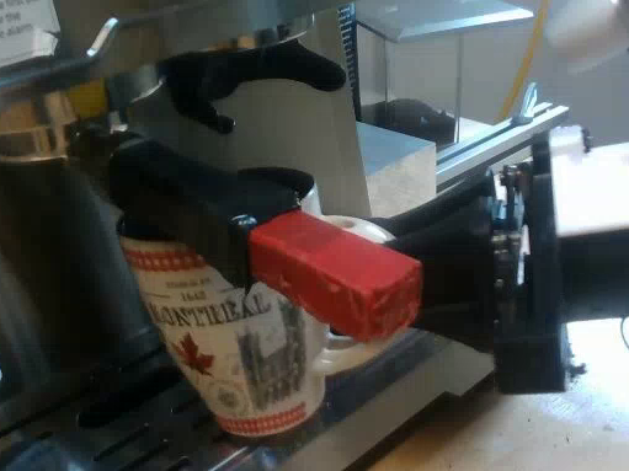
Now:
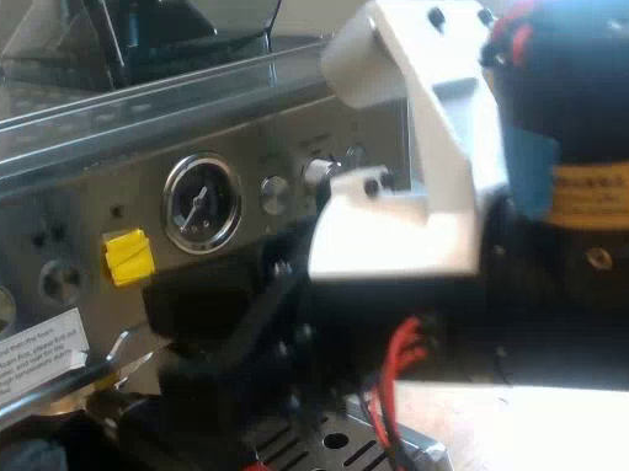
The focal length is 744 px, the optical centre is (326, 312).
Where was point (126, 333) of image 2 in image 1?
[115, 21]
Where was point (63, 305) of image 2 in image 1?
out of view
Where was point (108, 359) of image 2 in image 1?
[90, 56]
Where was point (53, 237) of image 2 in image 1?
out of view
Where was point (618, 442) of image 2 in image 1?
out of view
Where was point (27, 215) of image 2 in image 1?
out of view
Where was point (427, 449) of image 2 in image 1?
hidden
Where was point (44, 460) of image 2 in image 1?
on the gripper
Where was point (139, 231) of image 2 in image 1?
out of view
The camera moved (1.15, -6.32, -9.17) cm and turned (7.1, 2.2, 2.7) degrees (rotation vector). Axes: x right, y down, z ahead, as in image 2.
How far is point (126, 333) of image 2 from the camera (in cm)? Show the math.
Same point in image 1: (115, 21)
Lens distortion: small
Corrected for the turn = (115, 21) rotated by (-7.1, -2.2, -2.7) degrees = (82, 131)
Shift in y = 131 − 333 = -202 px
Pixels from centre = 131 − 312 = -181 px
Depth = (focal length × move down − pixels from centre × move ahead) / shift = (744 × (-6.32) − (-181) × (-9.17)) / (-202) = (-4702.08 − 1659.77) / (-202) = -6361.85 / (-202) = 31.5 cm
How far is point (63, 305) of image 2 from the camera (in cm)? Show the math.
Same point in image 1: out of view, so can't triangulate
Depth ≈ 29.3 cm
